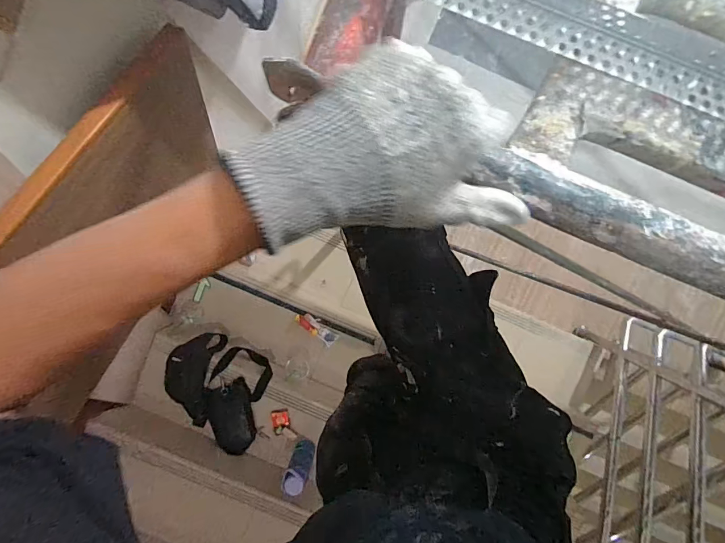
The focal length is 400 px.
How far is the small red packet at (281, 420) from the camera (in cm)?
150.2
